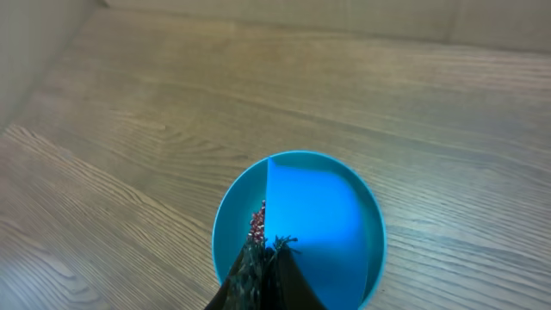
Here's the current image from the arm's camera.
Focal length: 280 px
Which has the lower depth value, the spot at pixel column 546, row 176 or the spot at pixel column 431, row 108? Answer: The nearer to the camera, of the spot at pixel column 546, row 176 and the spot at pixel column 431, row 108, is the spot at pixel column 546, row 176.
I'd like the distance from the camera to the spot at pixel column 423, row 154. Answer: The spot at pixel column 423, row 154 has a depth from the camera of 34.9 cm.
Distance between the spot at pixel column 546, row 176 and the spot at pixel column 442, row 13 please Answer: In the real scene, the spot at pixel column 546, row 176 and the spot at pixel column 442, row 13 are separated by 23.1 cm, point to point.
camera to the spot at pixel column 106, row 298 distance pls Answer: The spot at pixel column 106, row 298 lies at roughly 41.4 cm from the camera.
